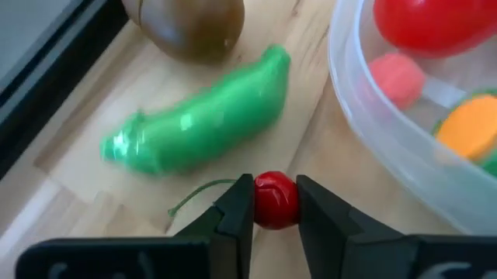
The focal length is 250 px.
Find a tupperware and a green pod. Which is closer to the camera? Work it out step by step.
Tupperware: at (394, 142), depth ≈ 8.0 cm
Green pod: at (203, 115), depth ≈ 11.0 cm
Compare the depths: 8.0 < 11.0
Closer to the camera: tupperware
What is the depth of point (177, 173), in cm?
13.1
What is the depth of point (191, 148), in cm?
11.0
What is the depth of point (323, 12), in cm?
15.5
